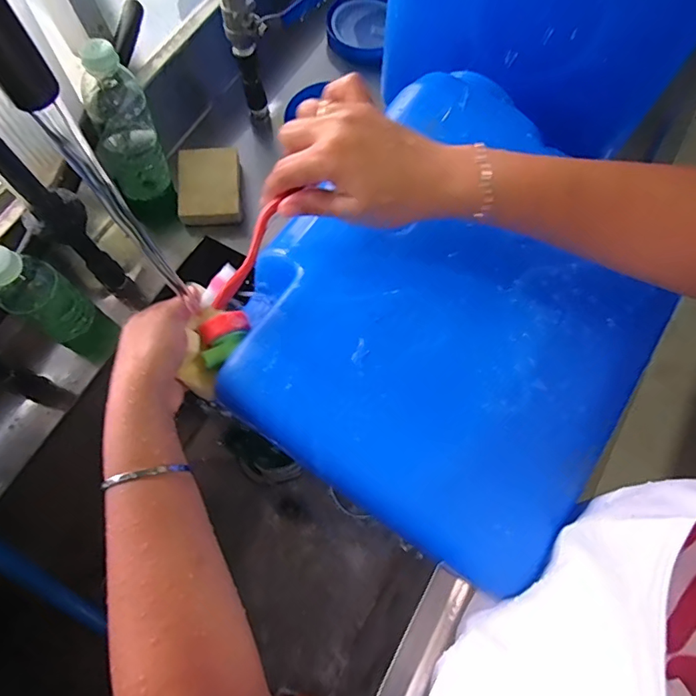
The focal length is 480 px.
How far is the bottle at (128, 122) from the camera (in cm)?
54.3
